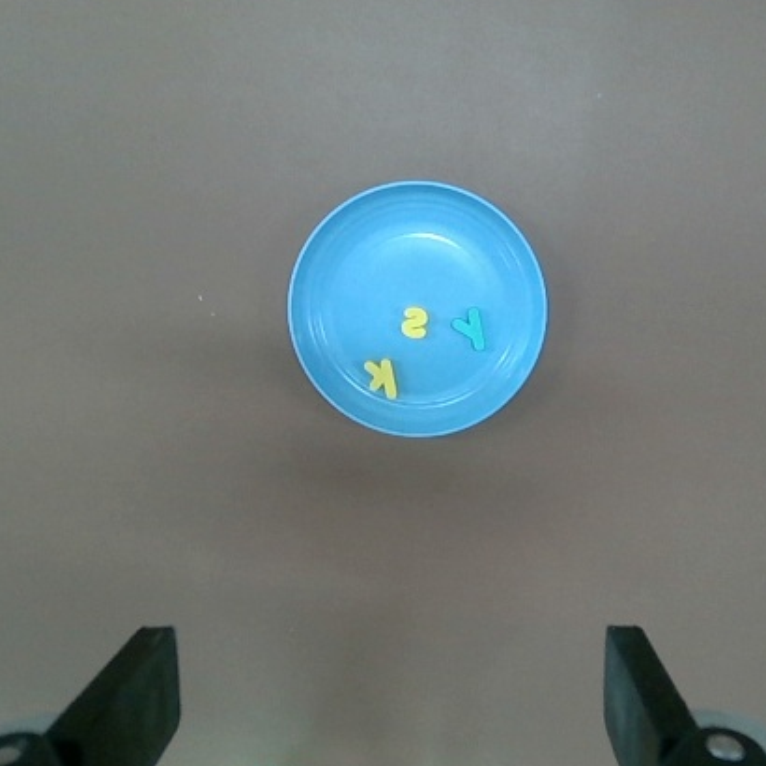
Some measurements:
- Could you tell me the side and height adjustment to line the gripper up with the blue plate at [340, 249]? Tell me briefly.
- Translate 6.6 centimetres left and 11.9 centimetres up.
- Approach-axis distance from fingertips to the blue plate at [340, 249], please. Tell me briefly.
- Around 40.4 centimetres to go.
